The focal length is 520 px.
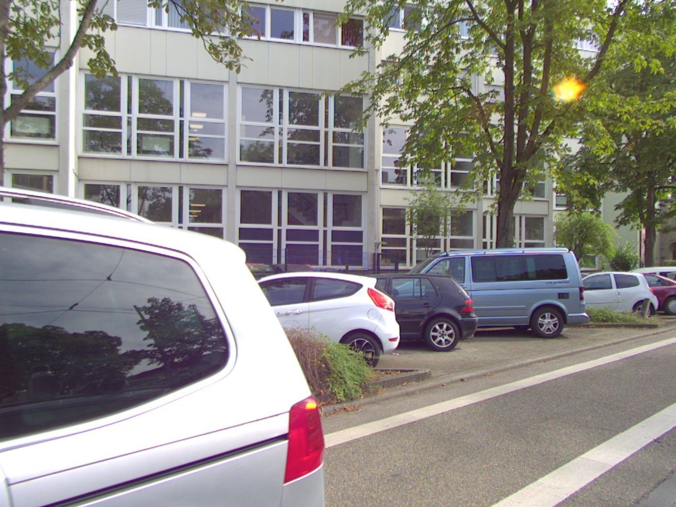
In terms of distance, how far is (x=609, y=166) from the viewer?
22.5m

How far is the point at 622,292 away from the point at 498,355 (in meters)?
9.79

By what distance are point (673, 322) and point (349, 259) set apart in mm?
10161

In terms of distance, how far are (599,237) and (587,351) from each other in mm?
23661

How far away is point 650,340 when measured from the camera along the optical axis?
11.8 m

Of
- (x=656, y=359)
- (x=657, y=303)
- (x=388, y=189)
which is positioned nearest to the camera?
(x=656, y=359)

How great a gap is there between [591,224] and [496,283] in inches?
881

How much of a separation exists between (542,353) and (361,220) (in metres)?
12.5

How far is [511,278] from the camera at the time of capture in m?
12.2

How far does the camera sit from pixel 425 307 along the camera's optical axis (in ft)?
32.7

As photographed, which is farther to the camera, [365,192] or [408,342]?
[365,192]

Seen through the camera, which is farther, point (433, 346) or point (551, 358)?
point (433, 346)

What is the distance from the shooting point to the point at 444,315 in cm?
991

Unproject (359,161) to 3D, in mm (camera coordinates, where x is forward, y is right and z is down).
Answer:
(20799, 826, -3480)

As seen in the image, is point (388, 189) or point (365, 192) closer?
point (365, 192)

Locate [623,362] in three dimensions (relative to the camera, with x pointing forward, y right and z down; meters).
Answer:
(8.85, 4.51, 1.68)

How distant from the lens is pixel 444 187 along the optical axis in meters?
26.1

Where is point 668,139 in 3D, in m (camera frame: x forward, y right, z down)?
(25.43, 14.79, -4.91)

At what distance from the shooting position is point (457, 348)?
9939 millimetres

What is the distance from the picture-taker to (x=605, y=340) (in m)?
11.4

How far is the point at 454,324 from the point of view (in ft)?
32.5

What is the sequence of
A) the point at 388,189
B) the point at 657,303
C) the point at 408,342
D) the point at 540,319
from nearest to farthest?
1. the point at 408,342
2. the point at 540,319
3. the point at 657,303
4. the point at 388,189

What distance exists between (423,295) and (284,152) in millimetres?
9923
